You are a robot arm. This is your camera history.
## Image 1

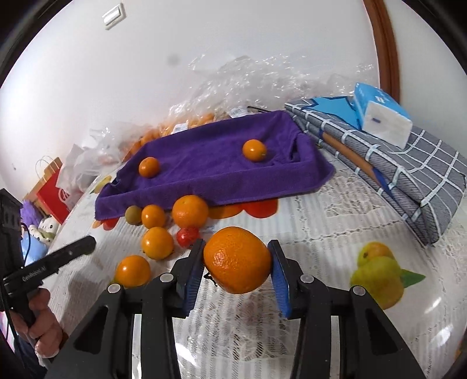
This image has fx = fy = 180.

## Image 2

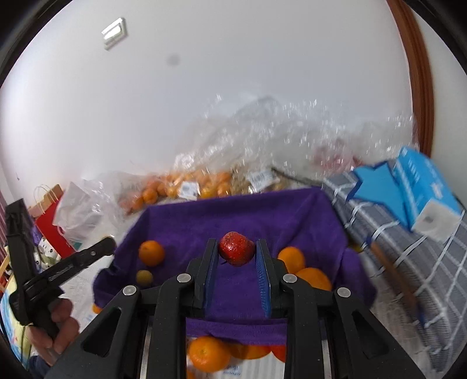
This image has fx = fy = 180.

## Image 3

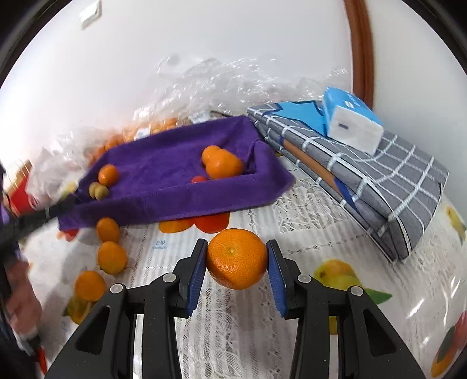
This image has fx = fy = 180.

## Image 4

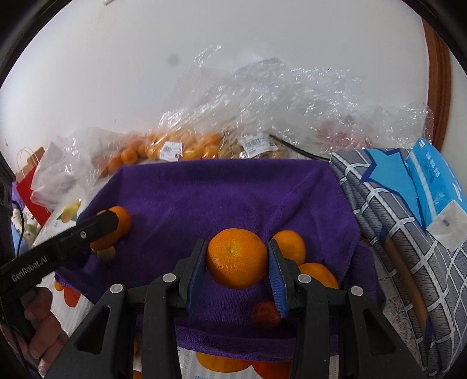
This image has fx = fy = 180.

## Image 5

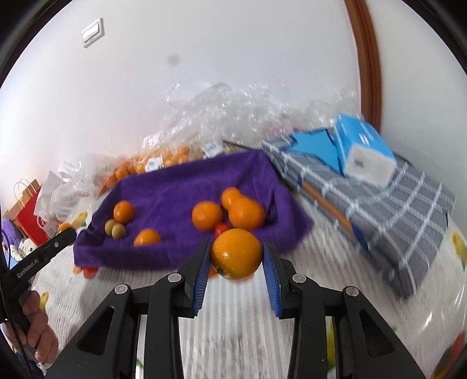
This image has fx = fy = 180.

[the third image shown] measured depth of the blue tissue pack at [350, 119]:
7.9 inches
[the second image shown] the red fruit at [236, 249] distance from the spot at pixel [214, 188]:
10.2 inches
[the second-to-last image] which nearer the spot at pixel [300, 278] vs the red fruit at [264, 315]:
the spot at pixel [300, 278]
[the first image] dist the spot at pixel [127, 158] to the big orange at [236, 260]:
19.0 inches
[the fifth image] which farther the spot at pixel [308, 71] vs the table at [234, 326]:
the spot at pixel [308, 71]
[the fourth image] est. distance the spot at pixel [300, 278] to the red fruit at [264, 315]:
2.0 inches
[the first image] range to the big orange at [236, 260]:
3.8 inches
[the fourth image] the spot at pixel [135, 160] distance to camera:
13.8 inches
